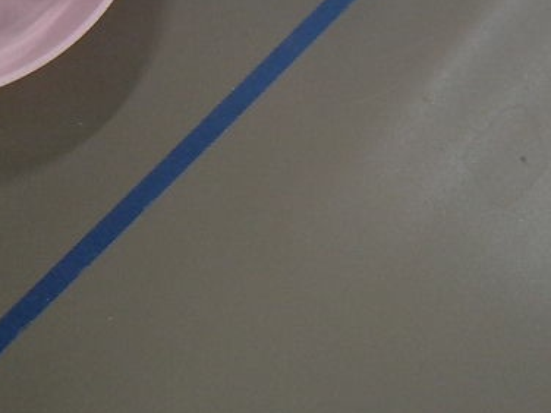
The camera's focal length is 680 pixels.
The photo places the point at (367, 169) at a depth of 325 mm.
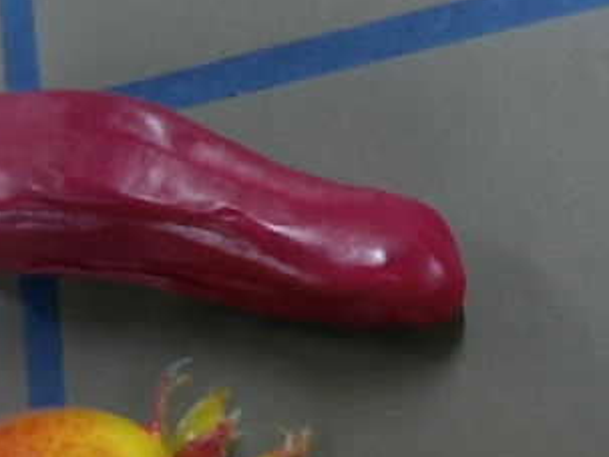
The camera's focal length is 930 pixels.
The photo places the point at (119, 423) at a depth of 177 mm.
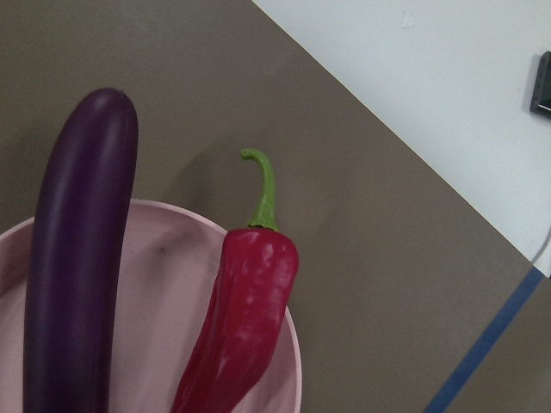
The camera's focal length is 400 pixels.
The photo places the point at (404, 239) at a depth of 273 mm.
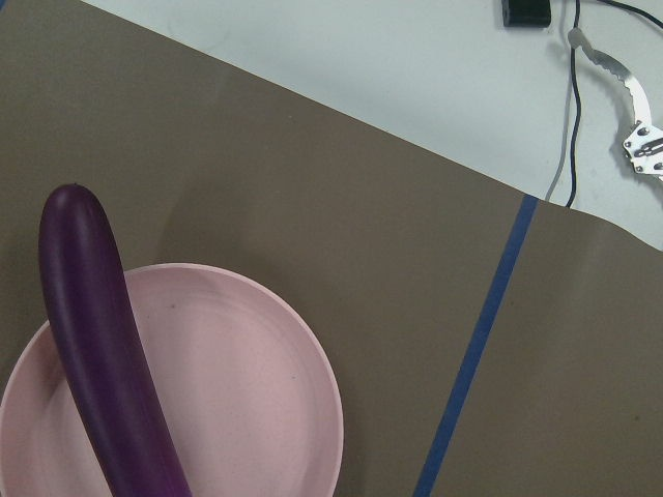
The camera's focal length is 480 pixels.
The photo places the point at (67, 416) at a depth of 299 mm.
